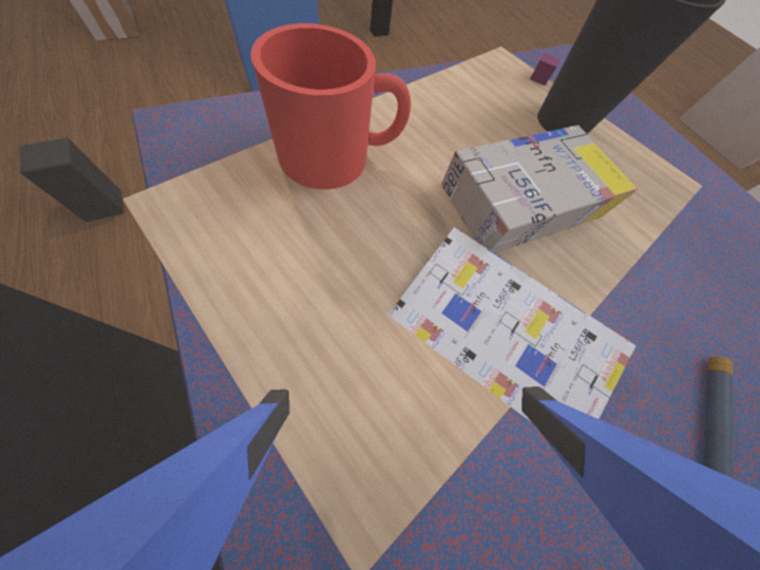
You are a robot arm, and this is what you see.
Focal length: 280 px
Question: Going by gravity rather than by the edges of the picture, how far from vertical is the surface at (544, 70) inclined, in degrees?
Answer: approximately 0°

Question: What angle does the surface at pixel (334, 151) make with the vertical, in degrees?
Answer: approximately 0°

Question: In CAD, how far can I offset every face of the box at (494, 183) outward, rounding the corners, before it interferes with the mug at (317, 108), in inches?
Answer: approximately 1.7 inches

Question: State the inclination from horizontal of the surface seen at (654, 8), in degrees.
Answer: approximately 84°

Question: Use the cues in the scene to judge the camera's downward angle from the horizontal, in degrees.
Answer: approximately 65°

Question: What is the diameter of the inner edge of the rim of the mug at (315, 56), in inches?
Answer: approximately 2.5 inches

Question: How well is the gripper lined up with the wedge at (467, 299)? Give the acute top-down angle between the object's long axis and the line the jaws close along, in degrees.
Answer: approximately 37°

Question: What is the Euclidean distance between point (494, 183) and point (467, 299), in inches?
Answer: approximately 3.3 inches

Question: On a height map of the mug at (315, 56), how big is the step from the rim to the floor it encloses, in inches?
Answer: approximately 2.7 inches

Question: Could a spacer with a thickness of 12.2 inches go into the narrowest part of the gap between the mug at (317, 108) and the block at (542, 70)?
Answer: no

